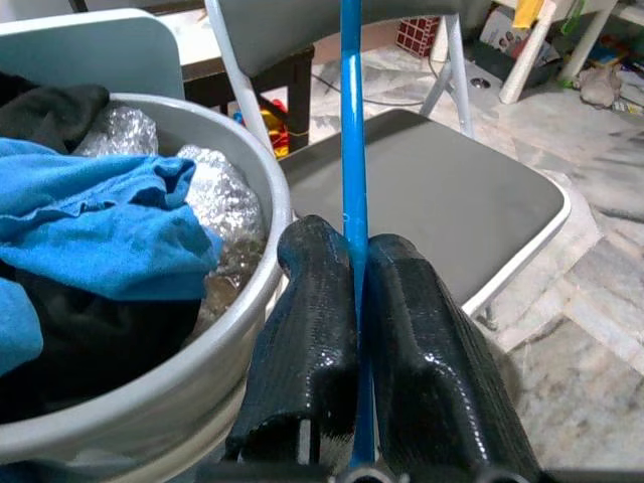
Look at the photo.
From where the picture was taken, pixel (631, 359) is about 0.920 m away.
A string stretched from pixel (549, 376) to pixel (215, 307) would measure 0.851 m.
In camera coordinates, pixel (215, 307) has a depth of 0.312 m.
The camera is separated from pixel (59, 269) by 0.221 m.
